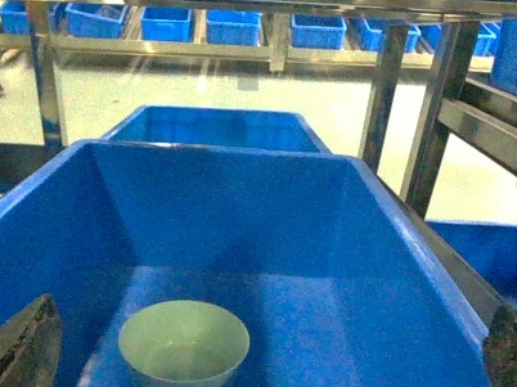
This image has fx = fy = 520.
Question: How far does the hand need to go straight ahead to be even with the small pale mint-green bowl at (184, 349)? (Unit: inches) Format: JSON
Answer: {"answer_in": 11.9}

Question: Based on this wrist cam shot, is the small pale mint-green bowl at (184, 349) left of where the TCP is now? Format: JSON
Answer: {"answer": true}

